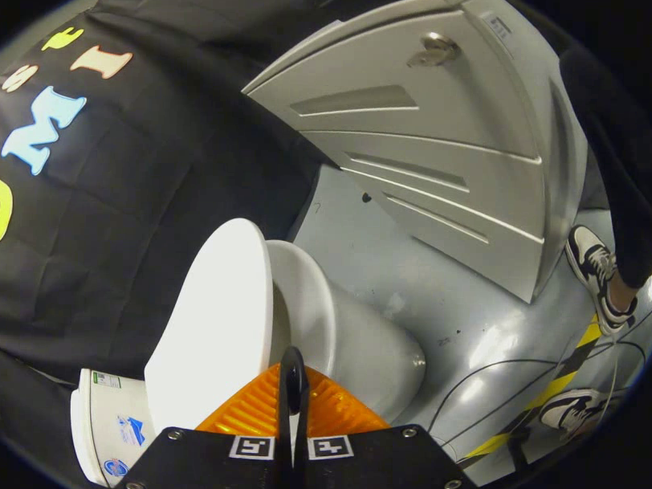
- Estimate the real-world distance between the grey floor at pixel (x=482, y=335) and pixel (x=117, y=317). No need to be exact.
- roughly 120 cm
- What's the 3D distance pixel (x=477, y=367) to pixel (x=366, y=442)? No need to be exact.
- roughly 38 cm
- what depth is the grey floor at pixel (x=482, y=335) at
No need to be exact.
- roughly 35 cm
